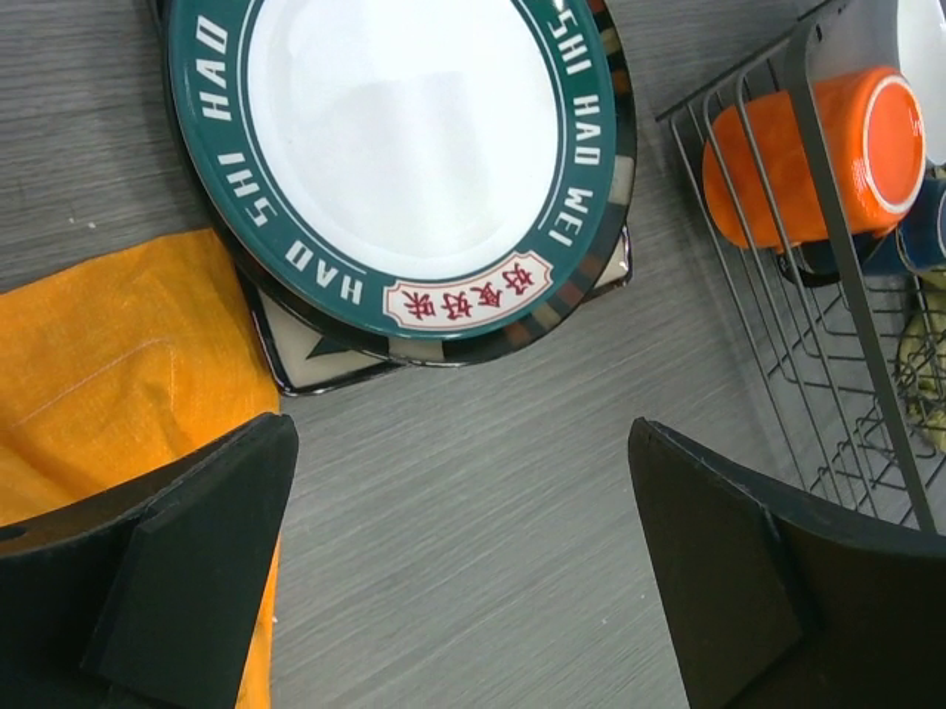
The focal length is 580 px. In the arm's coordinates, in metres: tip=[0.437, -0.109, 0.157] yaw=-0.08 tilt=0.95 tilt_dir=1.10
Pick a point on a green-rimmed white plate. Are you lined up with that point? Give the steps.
Green-rimmed white plate: at (419, 161)
Going straight down, the gripper lands at: (333, 393)
Error right in the image: about 0.035 m
Error up in the image: about 0.104 m
Image right, in the arm's axes = (cos(yaw), sin(yaw)) = (cos(-0.08), sin(-0.08)) = (0.997, -0.080)
Image up, in the arm's axes = (-sin(yaw), cos(yaw)) = (0.080, 0.997)
Move = error right * image right + error up * image up = 0.035 * (0.997, -0.080) + 0.104 * (0.080, 0.997) = (0.043, 0.101) m
Target = tip + move = (0.437, -0.109) + (0.043, 0.101) = (0.480, -0.008) m
Distance to move = sqrt(0.043^2 + 0.101^2) = 0.110 m
Lined up (within 0.02 m)? 0.110 >= 0.02, so no
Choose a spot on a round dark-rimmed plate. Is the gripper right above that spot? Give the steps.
Round dark-rimmed plate: at (481, 313)
Going straight down, the gripper lands at: (333, 393)
Error right in the image: about 0.060 m
Error up in the image: about 0.036 m
Image right, in the arm's axes = (cos(yaw), sin(yaw)) = (cos(-0.08), sin(-0.08)) = (0.997, -0.080)
Image up, in the arm's axes = (-sin(yaw), cos(yaw)) = (0.080, 0.997)
Move = error right * image right + error up * image up = 0.060 * (0.997, -0.080) + 0.036 * (0.080, 0.997) = (0.063, 0.031) m
Target = tip + move = (0.437, -0.109) + (0.063, 0.031) = (0.500, -0.078) m
Distance to move = sqrt(0.063^2 + 0.031^2) = 0.070 m
Lined up (within 0.02 m)? 0.070 >= 0.02, so no
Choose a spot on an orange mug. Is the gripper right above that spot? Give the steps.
Orange mug: at (872, 118)
Going straight down, the gripper lands at: (333, 393)
Error right in the image: about 0.238 m
Error up in the image: about 0.133 m
Image right, in the arm's axes = (cos(yaw), sin(yaw)) = (cos(-0.08), sin(-0.08)) = (0.997, -0.080)
Image up, in the arm's axes = (-sin(yaw), cos(yaw)) = (0.080, 0.997)
Move = error right * image right + error up * image up = 0.238 * (0.997, -0.080) + 0.133 * (0.080, 0.997) = (0.248, 0.114) m
Target = tip + move = (0.437, -0.109) + (0.248, 0.114) = (0.685, 0.005) m
Distance to move = sqrt(0.248^2 + 0.114^2) = 0.273 m
Lined up (within 0.02 m)? 0.273 >= 0.02, so no
